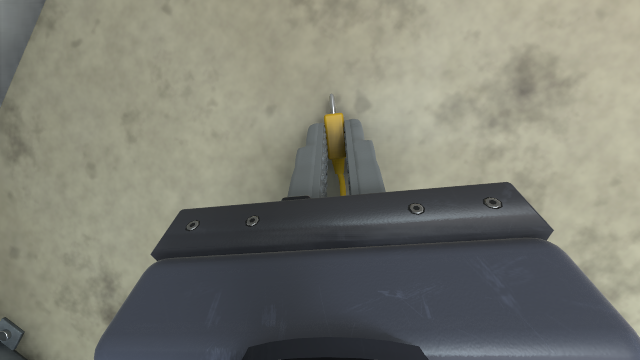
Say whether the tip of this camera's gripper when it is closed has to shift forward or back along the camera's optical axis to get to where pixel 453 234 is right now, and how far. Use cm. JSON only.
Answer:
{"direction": "back", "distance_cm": 9.9}

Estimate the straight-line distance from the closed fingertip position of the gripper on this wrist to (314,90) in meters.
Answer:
0.037

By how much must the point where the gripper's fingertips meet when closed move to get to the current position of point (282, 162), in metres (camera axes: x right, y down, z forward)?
(-0.038, 0.018, 0.015)

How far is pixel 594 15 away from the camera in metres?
0.145

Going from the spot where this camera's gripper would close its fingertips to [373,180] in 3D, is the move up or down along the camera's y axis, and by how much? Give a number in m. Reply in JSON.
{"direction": "down", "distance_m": 0.031}

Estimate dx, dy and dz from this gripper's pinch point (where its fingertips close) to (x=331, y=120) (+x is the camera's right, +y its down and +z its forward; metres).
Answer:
(-0.003, -0.008, -0.006)

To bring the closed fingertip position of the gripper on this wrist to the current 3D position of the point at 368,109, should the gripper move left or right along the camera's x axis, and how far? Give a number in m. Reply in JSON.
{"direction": "right", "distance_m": 0.023}

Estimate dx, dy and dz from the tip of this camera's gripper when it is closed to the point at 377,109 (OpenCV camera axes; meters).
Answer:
(0.029, -0.018, 0.004)

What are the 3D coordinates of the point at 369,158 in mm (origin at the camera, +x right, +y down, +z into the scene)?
(24, -10, 115)

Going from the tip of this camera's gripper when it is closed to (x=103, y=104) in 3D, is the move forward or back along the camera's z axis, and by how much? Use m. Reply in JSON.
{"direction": "forward", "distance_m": 0.027}

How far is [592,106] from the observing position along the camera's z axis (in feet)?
0.493

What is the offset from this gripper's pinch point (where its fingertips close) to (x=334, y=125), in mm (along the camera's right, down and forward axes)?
(-1, -5, -6)

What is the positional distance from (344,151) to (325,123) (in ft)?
0.073

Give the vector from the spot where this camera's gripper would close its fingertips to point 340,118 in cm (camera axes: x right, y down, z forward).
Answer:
(0.3, -0.9, -0.7)

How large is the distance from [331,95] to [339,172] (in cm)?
5.1

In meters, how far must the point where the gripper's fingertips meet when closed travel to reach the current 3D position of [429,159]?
0.067

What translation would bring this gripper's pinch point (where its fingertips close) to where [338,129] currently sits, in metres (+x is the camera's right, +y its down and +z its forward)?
(0.002, -0.002, -0.006)

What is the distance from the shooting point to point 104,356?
5.1 cm

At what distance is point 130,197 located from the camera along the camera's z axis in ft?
0.633
